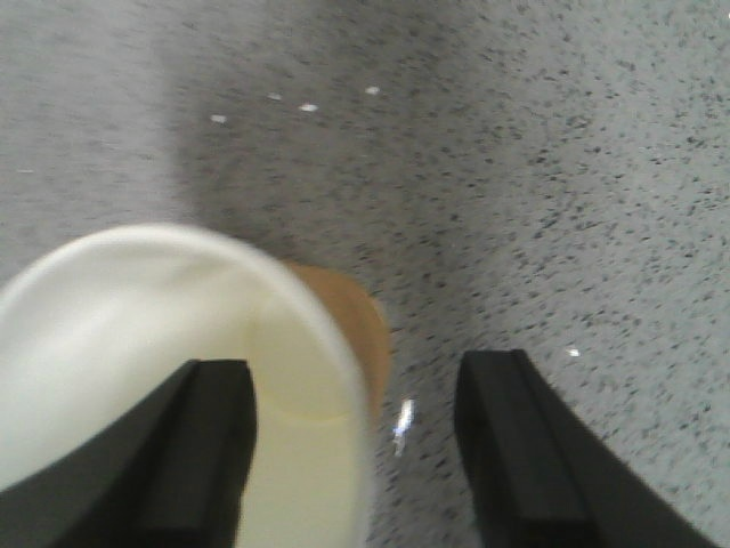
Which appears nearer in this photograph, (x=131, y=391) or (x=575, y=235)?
(x=131, y=391)

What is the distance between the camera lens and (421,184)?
8.95 inches

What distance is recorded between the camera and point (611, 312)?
21.3 cm

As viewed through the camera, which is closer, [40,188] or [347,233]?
[347,233]

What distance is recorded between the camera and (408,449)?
226 millimetres

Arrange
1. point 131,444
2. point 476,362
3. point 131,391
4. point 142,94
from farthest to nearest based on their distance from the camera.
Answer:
point 142,94, point 131,391, point 476,362, point 131,444

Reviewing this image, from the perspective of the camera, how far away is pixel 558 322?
216 mm

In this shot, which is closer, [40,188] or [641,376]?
[641,376]

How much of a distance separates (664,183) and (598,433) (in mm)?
96

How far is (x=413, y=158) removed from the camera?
0.229 m

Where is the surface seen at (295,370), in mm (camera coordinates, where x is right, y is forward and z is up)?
(-20, 201, -43)

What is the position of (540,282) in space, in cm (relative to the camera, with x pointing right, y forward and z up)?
(7.2, 21.7, -1.2)

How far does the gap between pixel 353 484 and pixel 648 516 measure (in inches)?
3.72

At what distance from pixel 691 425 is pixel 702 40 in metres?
0.142

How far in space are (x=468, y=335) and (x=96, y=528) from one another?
17.8 cm

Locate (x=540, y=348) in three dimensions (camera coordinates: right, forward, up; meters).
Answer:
(0.072, 0.217, -0.037)

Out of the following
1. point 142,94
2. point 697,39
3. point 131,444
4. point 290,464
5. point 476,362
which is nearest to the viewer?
point 131,444

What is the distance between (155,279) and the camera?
0.137 metres

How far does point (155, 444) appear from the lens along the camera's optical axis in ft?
0.258

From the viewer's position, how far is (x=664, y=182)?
0.690ft

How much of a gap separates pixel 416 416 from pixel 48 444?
136 millimetres

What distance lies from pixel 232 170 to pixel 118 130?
0.195ft

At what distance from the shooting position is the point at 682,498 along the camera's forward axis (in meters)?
0.207
